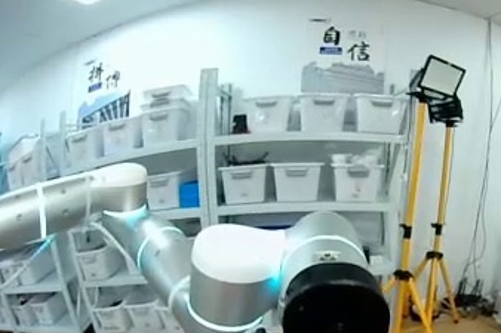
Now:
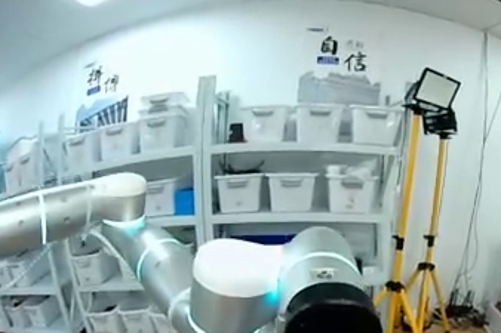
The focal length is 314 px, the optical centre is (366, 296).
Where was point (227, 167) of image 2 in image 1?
[231, 159]
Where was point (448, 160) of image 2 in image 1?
[454, 148]
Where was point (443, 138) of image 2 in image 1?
[449, 126]
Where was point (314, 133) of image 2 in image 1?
[319, 123]
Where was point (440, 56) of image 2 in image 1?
[444, 45]
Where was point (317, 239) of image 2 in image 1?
[321, 222]
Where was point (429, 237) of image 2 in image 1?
[436, 225]
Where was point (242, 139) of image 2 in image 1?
[246, 130]
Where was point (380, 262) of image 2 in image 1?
[387, 251]
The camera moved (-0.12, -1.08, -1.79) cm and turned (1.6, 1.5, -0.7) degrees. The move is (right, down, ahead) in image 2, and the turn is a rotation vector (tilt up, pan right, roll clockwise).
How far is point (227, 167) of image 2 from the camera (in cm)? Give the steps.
In image 1: (231, 159)
Lens distortion: too large to triangulate
Depth ≈ 183.7 cm
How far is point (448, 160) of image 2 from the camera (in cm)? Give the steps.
In image 1: (454, 148)
Lens distortion: too large to triangulate
Depth ≈ 227.2 cm
